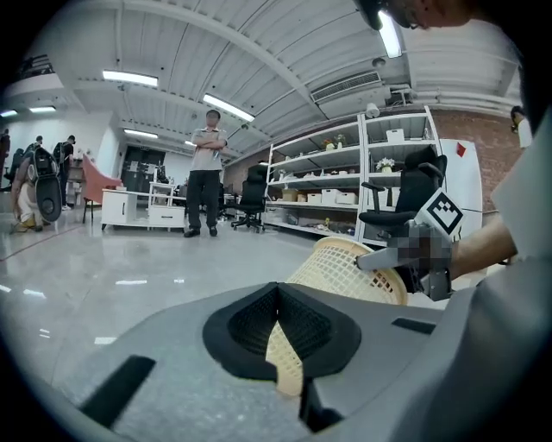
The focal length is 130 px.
Ranking the standing person seen at (205,173) and the surface at (222,230) by distance from the camera, which comes out farther? -> the surface at (222,230)
Order the surface at (354,198) and the surface at (286,98) by distance to the camera: which is closest? -> the surface at (354,198)
What's the distance to the surface at (263,161) from the camera position? Roughly is fine. -> 12ft
How far back from the lens is the surface at (252,167)? Roughly is fine. -> 13ft
Give me the depth of the surface at (223,173). Roughly is fine. -> 21ft
Give me the depth of the surface at (352,227). Roughly is fine. -> 7ft
